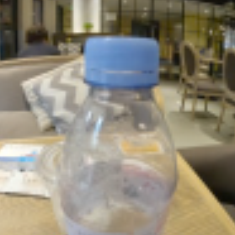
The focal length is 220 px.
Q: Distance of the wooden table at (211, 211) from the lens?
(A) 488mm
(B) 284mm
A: B
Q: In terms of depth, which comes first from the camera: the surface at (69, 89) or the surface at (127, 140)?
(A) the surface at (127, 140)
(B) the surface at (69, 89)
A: A
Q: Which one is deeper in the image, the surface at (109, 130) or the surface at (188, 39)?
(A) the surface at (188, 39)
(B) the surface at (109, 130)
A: A
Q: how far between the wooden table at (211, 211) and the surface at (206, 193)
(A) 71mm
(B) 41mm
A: B
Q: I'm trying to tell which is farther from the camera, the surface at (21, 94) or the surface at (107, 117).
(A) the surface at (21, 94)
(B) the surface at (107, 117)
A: A
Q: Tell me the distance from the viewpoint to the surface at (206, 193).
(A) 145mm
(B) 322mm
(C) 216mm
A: B
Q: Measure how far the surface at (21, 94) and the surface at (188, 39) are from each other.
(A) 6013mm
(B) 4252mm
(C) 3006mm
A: A
